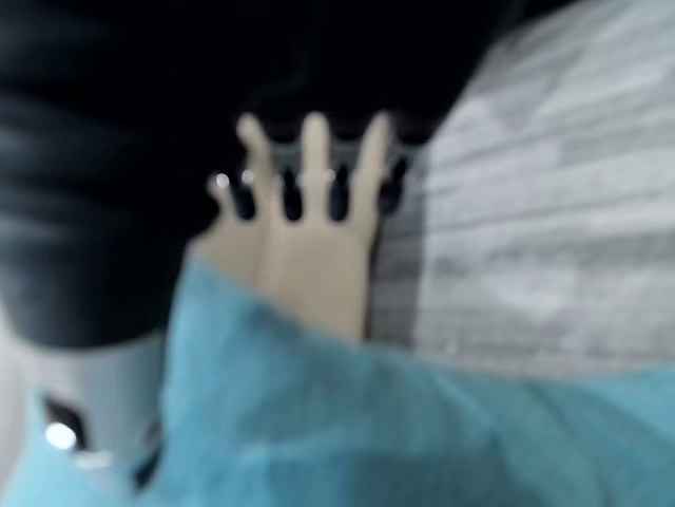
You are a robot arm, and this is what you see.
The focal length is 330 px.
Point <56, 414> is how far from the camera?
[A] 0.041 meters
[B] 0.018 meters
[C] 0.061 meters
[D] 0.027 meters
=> C
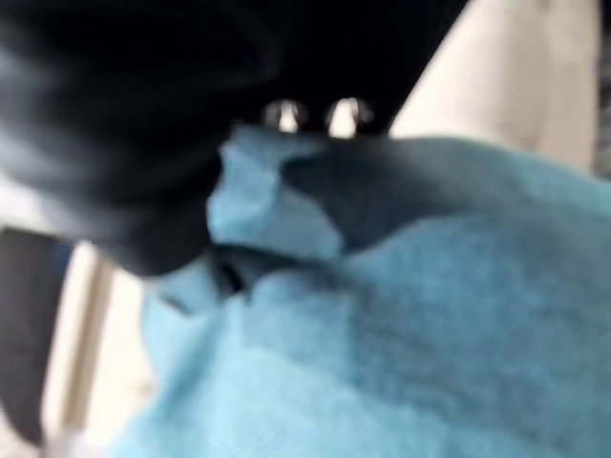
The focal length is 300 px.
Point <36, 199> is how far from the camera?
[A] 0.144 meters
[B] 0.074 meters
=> B
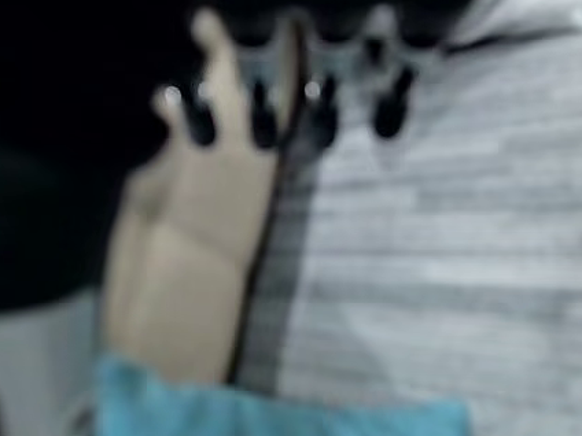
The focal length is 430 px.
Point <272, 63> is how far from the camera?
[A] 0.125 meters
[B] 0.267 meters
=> A
